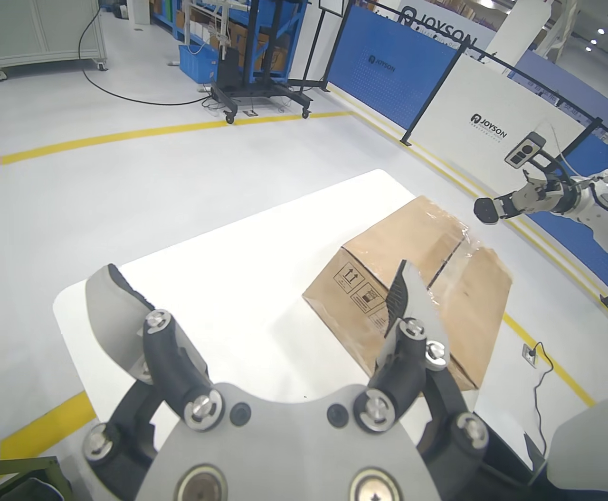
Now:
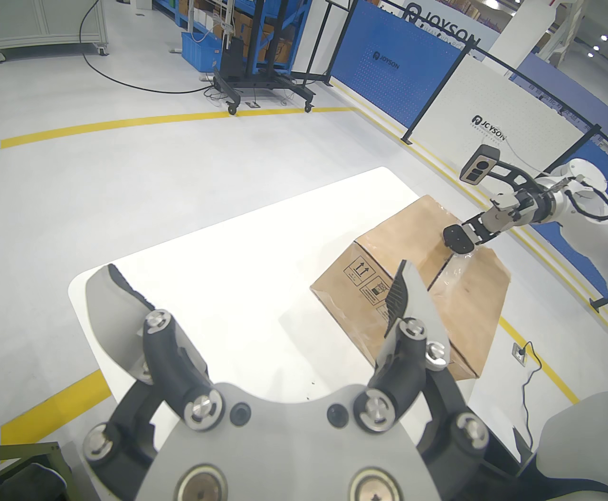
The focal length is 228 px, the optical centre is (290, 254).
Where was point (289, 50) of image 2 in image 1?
[285, 58]
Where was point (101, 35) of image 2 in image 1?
[100, 51]
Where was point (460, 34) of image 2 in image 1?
[457, 34]
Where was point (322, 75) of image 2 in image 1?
[319, 81]
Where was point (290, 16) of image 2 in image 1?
[284, 25]
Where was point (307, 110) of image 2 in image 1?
[304, 116]
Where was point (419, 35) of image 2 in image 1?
[414, 38]
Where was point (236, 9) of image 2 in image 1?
[231, 20]
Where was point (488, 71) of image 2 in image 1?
[485, 70]
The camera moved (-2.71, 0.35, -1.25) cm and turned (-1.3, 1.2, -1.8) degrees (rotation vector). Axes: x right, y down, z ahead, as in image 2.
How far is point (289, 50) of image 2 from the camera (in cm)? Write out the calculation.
Match in image 1: (285, 58)
Lens distortion: too large to triangulate
Depth by eye ~ 255.4 cm
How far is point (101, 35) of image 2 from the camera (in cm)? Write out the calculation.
Match in image 1: (100, 51)
Lens distortion: too large to triangulate
Depth by eye ~ 178.7 cm
